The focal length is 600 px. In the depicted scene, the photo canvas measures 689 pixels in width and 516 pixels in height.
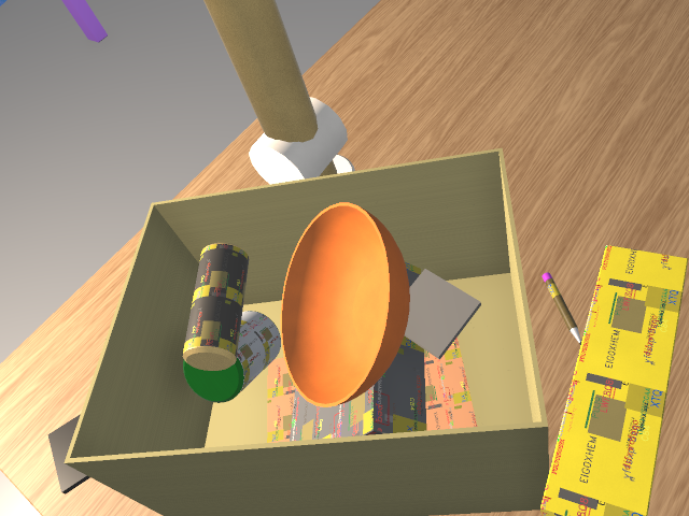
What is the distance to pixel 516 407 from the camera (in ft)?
2.176

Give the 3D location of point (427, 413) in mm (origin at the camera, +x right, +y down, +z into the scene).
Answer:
(95, 175, 671)

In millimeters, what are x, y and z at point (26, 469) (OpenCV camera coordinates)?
(-406, 271, 800)

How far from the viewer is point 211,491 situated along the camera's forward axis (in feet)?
1.897

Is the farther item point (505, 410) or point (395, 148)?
point (395, 148)

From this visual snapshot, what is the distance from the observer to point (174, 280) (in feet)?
2.389

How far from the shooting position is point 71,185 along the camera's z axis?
2314 millimetres

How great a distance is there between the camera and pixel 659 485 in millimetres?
578

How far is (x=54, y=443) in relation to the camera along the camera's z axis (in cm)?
80.3

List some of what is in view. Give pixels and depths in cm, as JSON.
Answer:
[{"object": "pen", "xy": [562, 306], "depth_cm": 71.4}, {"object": "tile", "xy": [437, 313], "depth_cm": 58.5}, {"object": "can", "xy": [216, 307], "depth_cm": 62.8}]

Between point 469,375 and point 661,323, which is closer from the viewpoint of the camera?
point 661,323

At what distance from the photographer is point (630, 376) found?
361 millimetres

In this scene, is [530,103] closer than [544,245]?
No

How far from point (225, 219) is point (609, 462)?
509 millimetres

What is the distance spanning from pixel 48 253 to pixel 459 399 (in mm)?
1832

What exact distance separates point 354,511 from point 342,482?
95 mm

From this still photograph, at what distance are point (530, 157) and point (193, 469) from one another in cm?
64.3

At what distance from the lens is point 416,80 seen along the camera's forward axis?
3.543 ft
